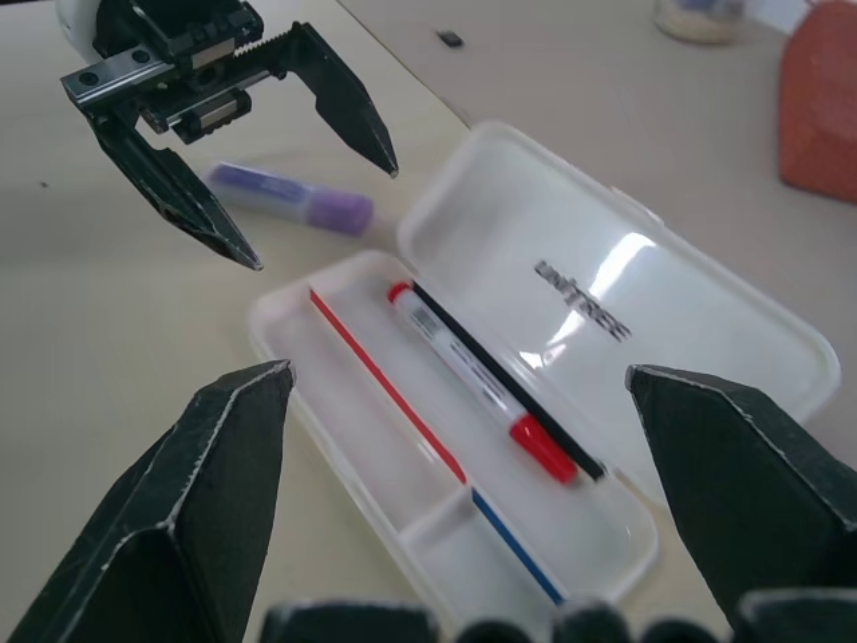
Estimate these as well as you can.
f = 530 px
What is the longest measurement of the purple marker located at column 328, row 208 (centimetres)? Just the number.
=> 10.5
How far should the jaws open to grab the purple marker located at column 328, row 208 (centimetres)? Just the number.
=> 2.3
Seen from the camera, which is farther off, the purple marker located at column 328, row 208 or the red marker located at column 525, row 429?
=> purple marker
